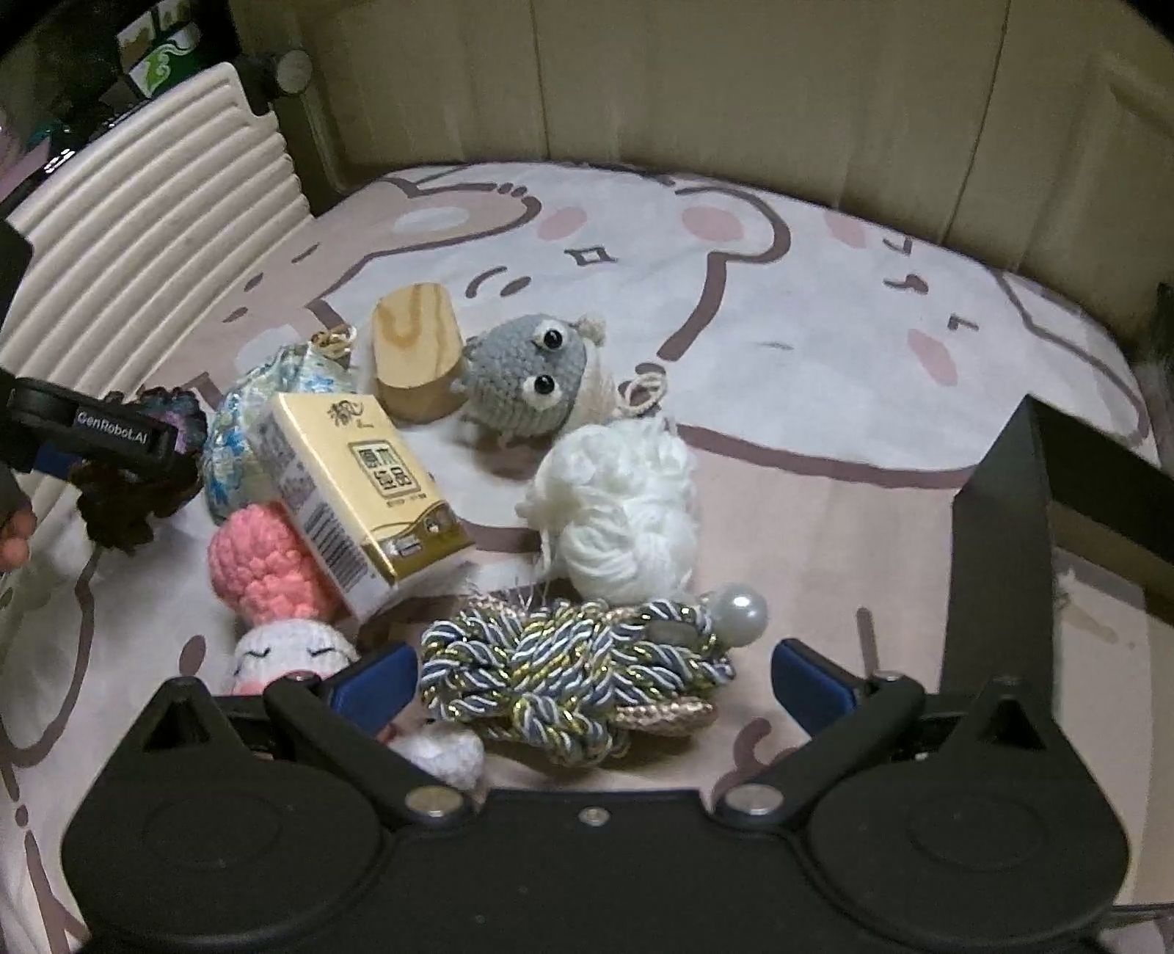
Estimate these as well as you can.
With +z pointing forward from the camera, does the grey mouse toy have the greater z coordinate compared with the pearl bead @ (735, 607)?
Yes
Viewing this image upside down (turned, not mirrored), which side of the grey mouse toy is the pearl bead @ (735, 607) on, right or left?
Left
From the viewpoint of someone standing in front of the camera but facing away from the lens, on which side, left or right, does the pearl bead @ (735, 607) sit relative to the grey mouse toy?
Right
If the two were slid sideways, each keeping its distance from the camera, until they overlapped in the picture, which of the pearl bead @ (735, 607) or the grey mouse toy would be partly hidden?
The grey mouse toy
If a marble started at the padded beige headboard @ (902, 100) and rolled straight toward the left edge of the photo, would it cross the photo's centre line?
Yes
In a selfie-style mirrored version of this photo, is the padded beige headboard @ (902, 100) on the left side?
Yes
